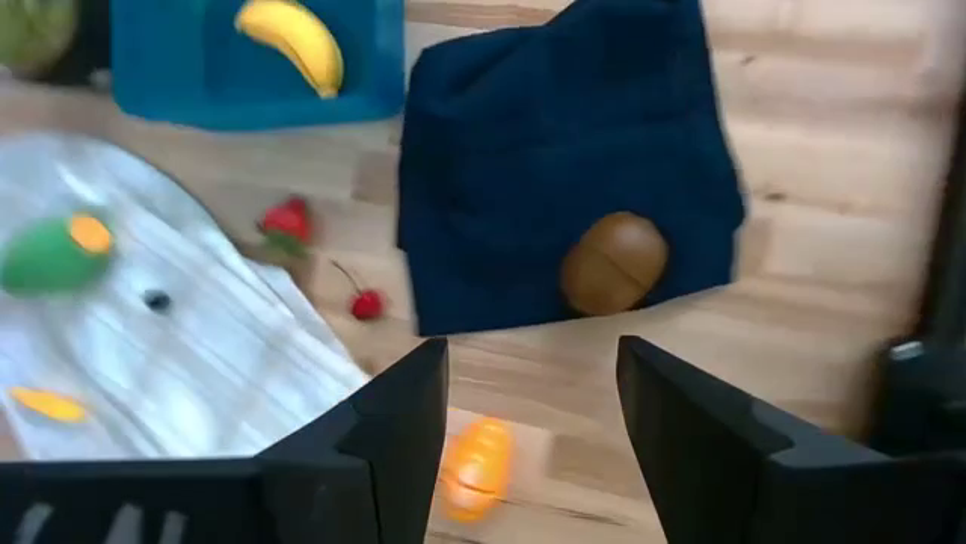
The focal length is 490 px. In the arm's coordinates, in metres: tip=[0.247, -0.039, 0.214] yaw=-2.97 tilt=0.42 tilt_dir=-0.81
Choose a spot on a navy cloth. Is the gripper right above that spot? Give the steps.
Navy cloth: at (562, 129)
Where the gripper would land: (587, 301)
Gap right in the picture ≈ -0.019 m
Gap up in the picture ≈ 0.112 m
Picture right, in the arm's axes = (cos(yaw), sin(yaw)) = (cos(-2.97), sin(-2.97)) = (-0.985, -0.171)
Picture up, in the arm's axes = (-sin(yaw), cos(yaw)) = (0.171, -0.985)
Move = gap right × picture right + gap up × picture up = -0.019 × (-0.985, -0.171) + 0.112 × (0.171, -0.985) = (0.038, -0.107) m
New position = tip + move = (0.247, -0.039) + (0.038, -0.107) = (0.285, -0.146) m
Length of the move = √(0.038² + (-0.107)²) = 0.114 m
Lined up (within 0.02 m)? 0.114 ≥ 0.02, so no
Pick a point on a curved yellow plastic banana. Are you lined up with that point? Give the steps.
Curved yellow plastic banana: at (279, 23)
Where the gripper would land: (587, 301)
Gap right in the picture ≈ -0.209 m
Gap up in the picture ≈ 0.186 m
Picture right, in the arm's axes = (cos(yaw), sin(yaw)) = (cos(-2.97), sin(-2.97)) = (-0.985, -0.171)
Picture up, in the arm's axes = (-sin(yaw), cos(yaw)) = (0.171, -0.985)
Move = gap right × picture right + gap up × picture up = -0.209 × (-0.985, -0.171) + 0.186 × (0.171, -0.985) = (0.238, -0.147) m
New position = tip + move = (0.247, -0.039) + (0.238, -0.147) = (0.485, -0.186) m
Length of the move = √(0.238² + (-0.147)²) = 0.280 m
Lined up (within 0.02 m)? 0.280 ≥ 0.02, so no
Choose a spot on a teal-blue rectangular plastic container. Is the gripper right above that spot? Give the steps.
Teal-blue rectangular plastic container: at (199, 77)
Where the gripper would land: (587, 301)
Gap right in the picture ≈ -0.299 m
Gap up in the picture ≈ 0.166 m
Picture right, in the arm's axes = (cos(yaw), sin(yaw)) = (cos(-2.97), sin(-2.97)) = (-0.985, -0.171)
Picture up, in the arm's axes = (-sin(yaw), cos(yaw)) = (0.171, -0.985)
Move = gap right × picture right + gap up × picture up = -0.299 × (-0.985, -0.171) + 0.166 × (0.171, -0.985) = (0.323, -0.112) m
New position = tip + move = (0.247, -0.039) + (0.323, -0.112) = (0.570, -0.151) m
Length of the move = √(0.323² + (-0.112)²) = 0.342 m
Lined up (within 0.02 m)? 0.342 ≥ 0.02, so no
